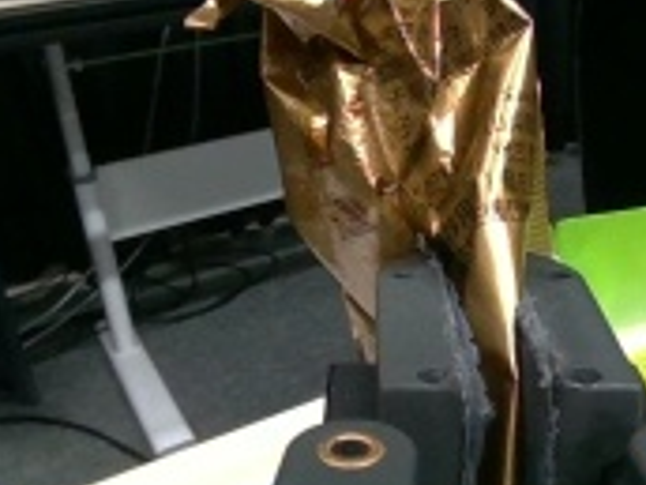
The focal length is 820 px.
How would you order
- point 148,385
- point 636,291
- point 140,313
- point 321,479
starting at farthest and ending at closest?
1. point 140,313
2. point 148,385
3. point 636,291
4. point 321,479

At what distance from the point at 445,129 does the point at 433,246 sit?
15 mm

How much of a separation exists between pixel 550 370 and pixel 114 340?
163.6 cm

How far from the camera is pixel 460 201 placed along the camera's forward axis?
0.100m

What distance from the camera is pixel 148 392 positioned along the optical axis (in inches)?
59.93

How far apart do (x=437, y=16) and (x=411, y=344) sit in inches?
1.69

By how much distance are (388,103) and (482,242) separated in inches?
0.88

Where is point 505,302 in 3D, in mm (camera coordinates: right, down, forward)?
(21, 7, 92)

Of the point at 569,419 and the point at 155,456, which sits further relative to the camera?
the point at 155,456

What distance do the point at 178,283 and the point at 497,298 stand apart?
1839mm

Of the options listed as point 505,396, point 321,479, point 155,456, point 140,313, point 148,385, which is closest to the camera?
point 321,479

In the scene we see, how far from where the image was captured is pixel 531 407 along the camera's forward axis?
0.081 metres

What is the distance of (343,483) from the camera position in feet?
0.216

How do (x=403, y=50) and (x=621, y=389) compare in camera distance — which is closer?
(x=621, y=389)

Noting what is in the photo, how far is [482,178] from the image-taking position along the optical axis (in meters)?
0.098

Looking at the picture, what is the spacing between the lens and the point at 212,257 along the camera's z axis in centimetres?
198.8

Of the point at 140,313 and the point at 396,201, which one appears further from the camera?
the point at 140,313

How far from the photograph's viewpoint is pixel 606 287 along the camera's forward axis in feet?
0.591

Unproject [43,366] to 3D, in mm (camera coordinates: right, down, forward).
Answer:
(-555, 250, 1685)

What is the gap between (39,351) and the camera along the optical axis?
1.731 meters

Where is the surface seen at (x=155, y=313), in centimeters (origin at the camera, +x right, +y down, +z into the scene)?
(-36.4, 16.0, 184.3)

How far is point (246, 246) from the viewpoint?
6.660 ft
